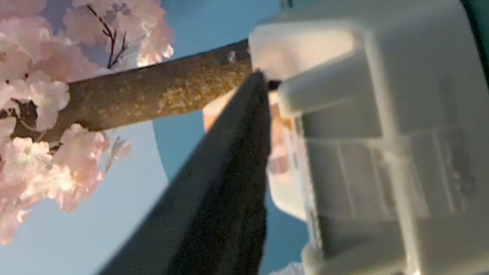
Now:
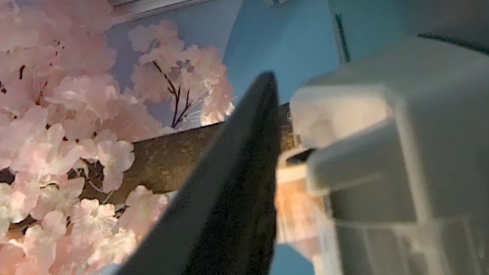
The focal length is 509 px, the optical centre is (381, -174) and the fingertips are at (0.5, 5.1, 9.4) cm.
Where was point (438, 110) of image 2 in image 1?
[405, 40]
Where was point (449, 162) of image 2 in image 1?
[415, 85]
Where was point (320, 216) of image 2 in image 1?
[291, 136]
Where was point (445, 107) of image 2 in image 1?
[411, 38]
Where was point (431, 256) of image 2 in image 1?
[401, 164]
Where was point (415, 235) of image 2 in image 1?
[386, 147]
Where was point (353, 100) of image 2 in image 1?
[318, 34]
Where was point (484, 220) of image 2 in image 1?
[448, 135]
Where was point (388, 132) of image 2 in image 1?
[356, 60]
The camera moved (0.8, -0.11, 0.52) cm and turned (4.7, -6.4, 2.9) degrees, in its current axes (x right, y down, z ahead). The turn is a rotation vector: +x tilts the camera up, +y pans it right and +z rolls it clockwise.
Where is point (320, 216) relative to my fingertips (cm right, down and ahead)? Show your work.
Same point in image 1: (291, 136)
Lens distortion: small
Corrected for the turn = (291, 136) rotated by (-4.7, 6.4, -2.9) degrees = (363, 195)
Disparity in x = 363 - 320 = 43 px
Pixels from centre = 363 - 381 = -18 px
Depth = (focal length * move right - pixels from centre * move ahead) / disparity = (509 * 0.8 - (-18) * 0.52) / 43 = (407.2 - (-9.36)) / 43 = 416.56 / 43 = 9.7 cm
Right of the camera ~ -1.2 cm
Down from the camera ~ 6.9 cm
From the fingertips = (right, down, depth) - fingertips = (-1.2, 6.9, 9.7) - (0.5, 5.1, 9.4) = (-1.7, 1.8, 0.3) cm
Is that point where the fingertips would close? maybe
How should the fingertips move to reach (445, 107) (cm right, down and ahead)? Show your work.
Same point in image 1: (411, 38)
Lens distortion: small
Corrected for the turn = (411, 38) rotated by (-4.7, 6.4, -2.9) degrees = (483, 89)
Disparity in x = 483 - 445 = 38 px
Pixels from centre = 483 - 381 = 102 px
Depth = (focal length * move right - pixels from centre * move ahead) / disparity = (509 * 0.8 - 102 * 0.52) / 38 = (407.2 - 53.04) / 38 = 354.16 / 38 = 9.3 cm
Right of the camera ~ 1.2 cm
Down from the camera ~ 4.8 cm
From the fingertips = (right, down, depth) - fingertips = (1.2, 4.8, 9.3) - (0.5, 5.1, 9.4) = (0.7, -0.3, -0.1) cm
Is that point where the fingertips would close? yes
